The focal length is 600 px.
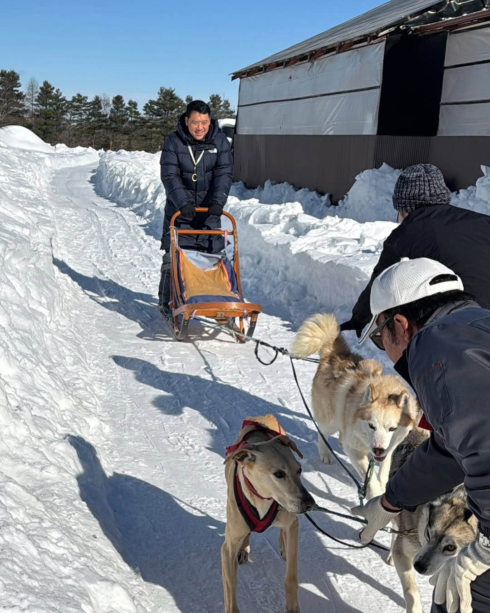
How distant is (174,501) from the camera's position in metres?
3.75

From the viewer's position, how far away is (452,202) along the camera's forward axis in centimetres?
1044

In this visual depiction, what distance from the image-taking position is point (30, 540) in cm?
247

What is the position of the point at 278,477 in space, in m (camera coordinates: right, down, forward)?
(0.15, 0.77, 2.71)

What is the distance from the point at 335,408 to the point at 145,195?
14053 mm

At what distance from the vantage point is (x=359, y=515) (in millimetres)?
2611

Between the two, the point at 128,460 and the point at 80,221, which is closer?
the point at 128,460

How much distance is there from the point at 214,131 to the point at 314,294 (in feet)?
8.03

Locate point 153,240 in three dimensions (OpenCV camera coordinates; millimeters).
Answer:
(-1848, -1334, 12141)

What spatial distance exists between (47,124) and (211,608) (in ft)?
196

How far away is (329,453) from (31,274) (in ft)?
12.9

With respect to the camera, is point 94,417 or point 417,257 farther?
point 94,417

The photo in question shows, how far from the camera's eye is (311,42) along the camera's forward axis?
1734 cm

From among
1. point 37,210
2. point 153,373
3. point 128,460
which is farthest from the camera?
point 37,210

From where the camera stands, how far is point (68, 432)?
402 centimetres

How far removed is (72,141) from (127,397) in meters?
54.2

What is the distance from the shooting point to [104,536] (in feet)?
10.3

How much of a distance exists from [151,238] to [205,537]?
9433 mm

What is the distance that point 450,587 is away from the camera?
5.78 ft

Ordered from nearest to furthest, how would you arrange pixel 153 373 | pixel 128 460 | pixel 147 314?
pixel 128 460 < pixel 153 373 < pixel 147 314

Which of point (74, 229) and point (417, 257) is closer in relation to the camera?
point (417, 257)

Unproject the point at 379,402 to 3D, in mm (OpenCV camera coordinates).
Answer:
(807, 573, 3590)

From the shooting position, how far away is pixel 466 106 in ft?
36.6
